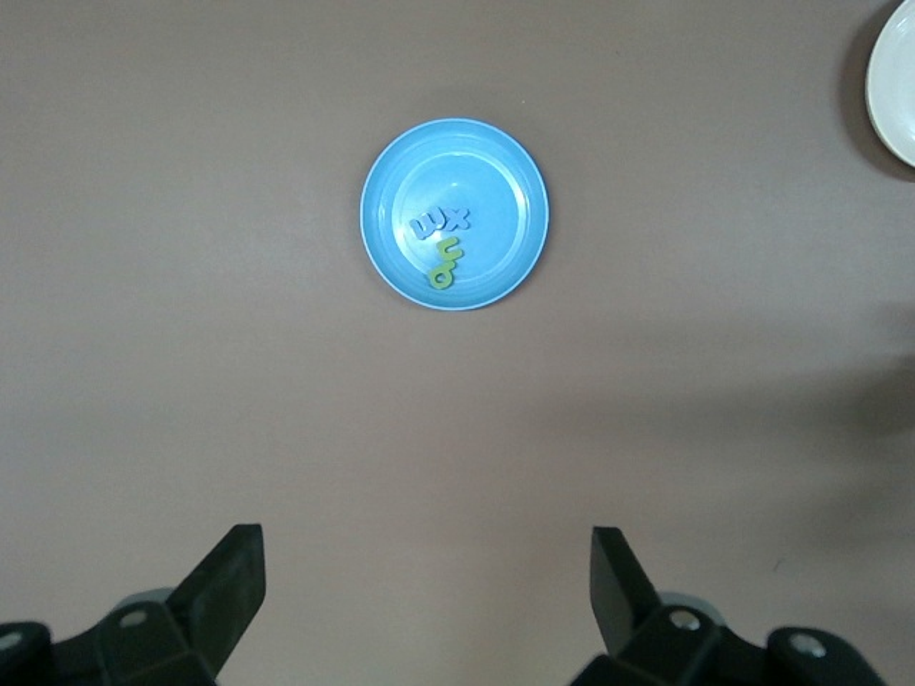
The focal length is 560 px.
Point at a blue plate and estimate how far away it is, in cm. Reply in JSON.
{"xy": [455, 207], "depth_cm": 59.9}
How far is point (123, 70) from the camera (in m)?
0.600
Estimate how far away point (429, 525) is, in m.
0.651
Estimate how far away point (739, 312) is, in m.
0.606
